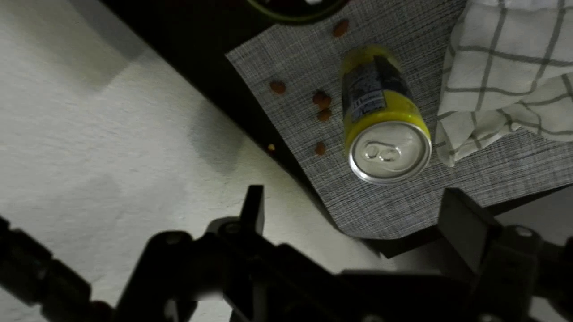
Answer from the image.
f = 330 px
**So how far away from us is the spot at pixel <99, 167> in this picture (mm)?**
234 mm

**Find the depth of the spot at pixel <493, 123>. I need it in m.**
0.348 m

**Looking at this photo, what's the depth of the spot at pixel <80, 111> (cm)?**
24.3 cm

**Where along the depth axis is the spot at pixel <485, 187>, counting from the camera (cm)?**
41.7 cm

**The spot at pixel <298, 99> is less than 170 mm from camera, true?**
nope

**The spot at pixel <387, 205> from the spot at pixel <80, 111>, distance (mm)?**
372 mm

